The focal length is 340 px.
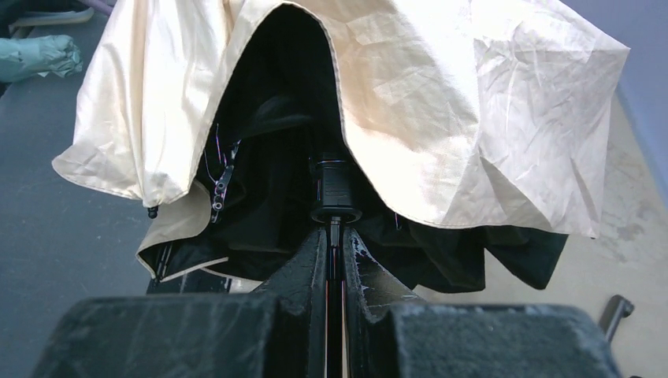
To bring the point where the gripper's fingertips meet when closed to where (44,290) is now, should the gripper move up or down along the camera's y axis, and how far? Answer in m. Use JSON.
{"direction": "down", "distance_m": 0.111}

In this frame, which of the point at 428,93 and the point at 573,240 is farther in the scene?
the point at 573,240

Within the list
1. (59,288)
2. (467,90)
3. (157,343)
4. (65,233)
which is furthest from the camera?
(65,233)

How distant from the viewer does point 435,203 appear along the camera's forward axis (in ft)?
0.422

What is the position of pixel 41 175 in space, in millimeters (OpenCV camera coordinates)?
(-504, -31, 569)

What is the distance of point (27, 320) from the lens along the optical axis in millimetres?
460

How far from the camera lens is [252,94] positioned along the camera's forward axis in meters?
0.127

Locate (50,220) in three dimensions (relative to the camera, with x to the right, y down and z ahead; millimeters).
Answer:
(-458, 41, 532)

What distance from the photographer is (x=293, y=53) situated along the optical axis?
12.4 cm

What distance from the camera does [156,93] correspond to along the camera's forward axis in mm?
116

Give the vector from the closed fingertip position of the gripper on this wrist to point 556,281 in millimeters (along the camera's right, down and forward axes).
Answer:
(327, 106, 362)

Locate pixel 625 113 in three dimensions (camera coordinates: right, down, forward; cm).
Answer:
(57.0, -16.2, 67.7)

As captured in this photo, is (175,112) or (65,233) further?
(65,233)

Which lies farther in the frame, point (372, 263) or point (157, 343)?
point (372, 263)

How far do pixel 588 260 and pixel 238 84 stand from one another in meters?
0.602

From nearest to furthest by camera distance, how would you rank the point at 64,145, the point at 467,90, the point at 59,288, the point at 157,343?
the point at 157,343, the point at 467,90, the point at 59,288, the point at 64,145

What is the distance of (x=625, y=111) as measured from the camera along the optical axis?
0.678m

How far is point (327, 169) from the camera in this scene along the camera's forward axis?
5.07 inches

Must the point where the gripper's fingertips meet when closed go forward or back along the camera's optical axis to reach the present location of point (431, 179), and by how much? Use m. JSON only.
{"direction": "back", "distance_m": 0.018}

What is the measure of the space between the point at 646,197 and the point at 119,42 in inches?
30.24

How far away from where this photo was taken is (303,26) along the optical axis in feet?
0.394

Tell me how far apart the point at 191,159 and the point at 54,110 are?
28.30 inches

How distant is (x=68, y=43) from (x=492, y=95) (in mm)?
815

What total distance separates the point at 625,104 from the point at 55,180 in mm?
1075

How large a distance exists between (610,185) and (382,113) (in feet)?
2.146

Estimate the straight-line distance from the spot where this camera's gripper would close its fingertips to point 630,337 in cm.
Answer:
55.1

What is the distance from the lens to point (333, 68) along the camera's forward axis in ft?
0.396
